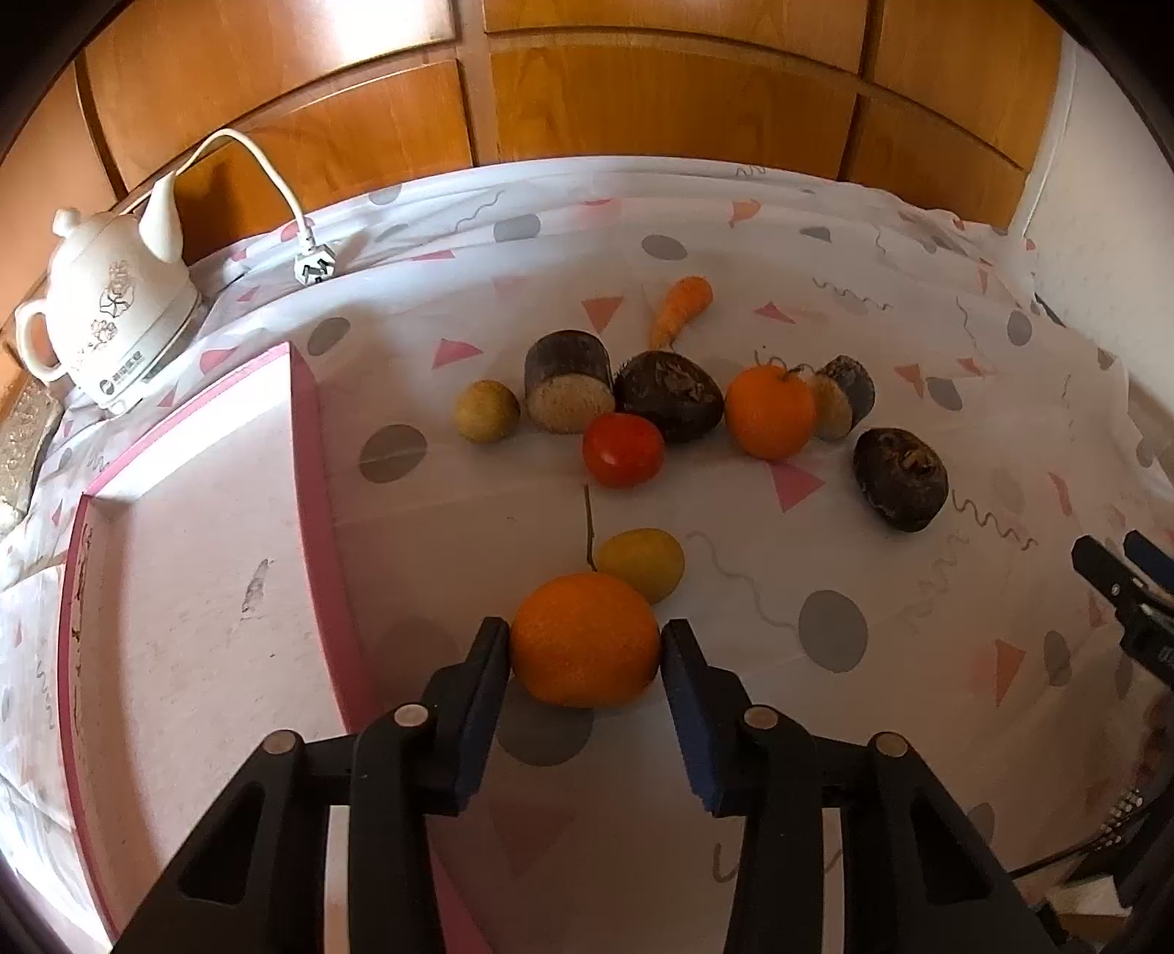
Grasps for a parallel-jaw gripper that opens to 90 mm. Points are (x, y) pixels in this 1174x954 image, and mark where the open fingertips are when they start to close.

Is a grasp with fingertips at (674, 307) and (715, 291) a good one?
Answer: No

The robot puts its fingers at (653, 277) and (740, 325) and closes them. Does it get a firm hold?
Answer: Yes

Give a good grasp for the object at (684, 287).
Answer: [[650, 294], [710, 325]]

